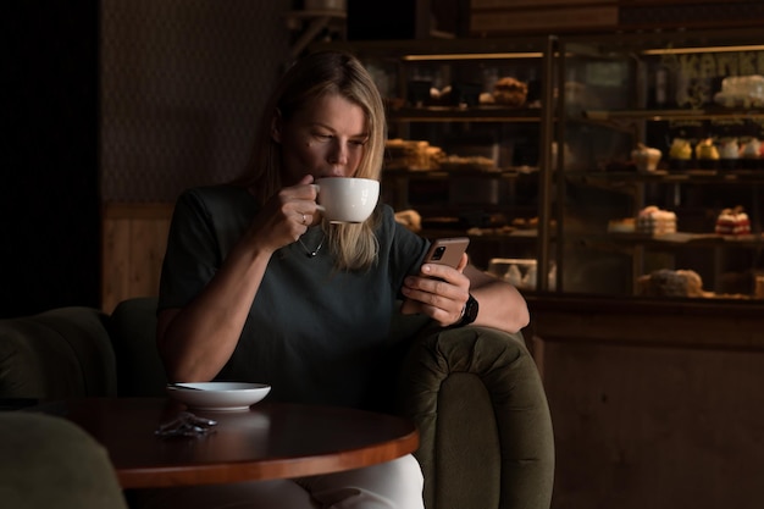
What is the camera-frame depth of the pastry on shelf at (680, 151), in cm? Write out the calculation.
Edges: (680, 137), (680, 169)
Real span across the line of sight ≈ 12.3 cm
Span in the image = 169 - 137 = 32 px
Focal length ≈ 1280 px
Distance from the camera = focal length × real span / span in the image = 1280 × 12.3 / 32 = 492.0 cm
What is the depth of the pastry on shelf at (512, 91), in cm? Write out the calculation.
Edges: (492, 92), (527, 92)
Real span across the line of sight ≈ 14.4 cm
Span in the image = 527 - 492 = 35 px
Distance from the camera = focal length × real span / span in the image = 1280 × 14.4 / 35 = 526.6 cm
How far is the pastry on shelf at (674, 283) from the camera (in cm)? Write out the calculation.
Edges: (636, 282), (702, 283)
Real span across the line of sight ≈ 25.8 cm
Span in the image = √((702 - 636)² + (283 - 282)²) = 66 px
Distance from the camera = focal length × real span / span in the image = 1280 × 25.8 / 66 = 500.4 cm
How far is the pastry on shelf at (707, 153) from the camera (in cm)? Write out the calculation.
Edges: (708, 137), (707, 169)
Real span across the line of sight ≈ 12.2 cm
Span in the image = √((708 - 707)² + (169 - 137)²) = 32 px
Distance from the camera = focal length × real span / span in the image = 1280 × 12.2 / 32 = 488.0 cm
